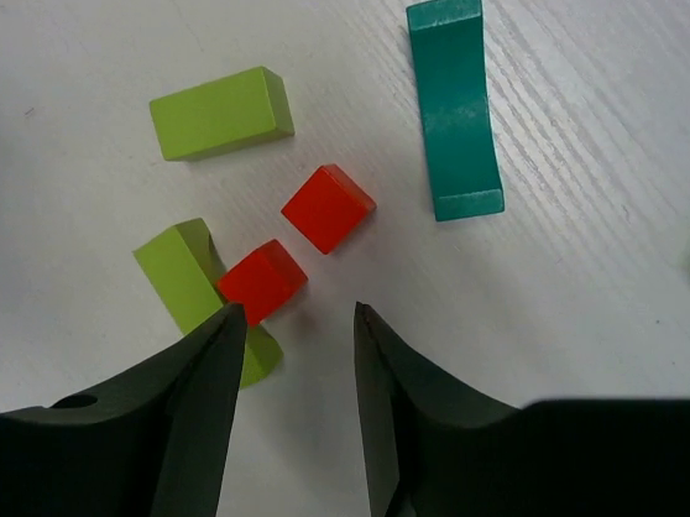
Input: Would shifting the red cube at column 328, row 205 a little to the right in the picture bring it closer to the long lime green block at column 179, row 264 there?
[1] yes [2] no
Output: [2] no
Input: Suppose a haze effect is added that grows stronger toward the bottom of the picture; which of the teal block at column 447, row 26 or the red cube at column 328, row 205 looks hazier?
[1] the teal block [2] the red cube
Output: [2] the red cube
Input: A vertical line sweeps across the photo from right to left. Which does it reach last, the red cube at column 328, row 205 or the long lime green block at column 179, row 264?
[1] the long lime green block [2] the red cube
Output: [1] the long lime green block
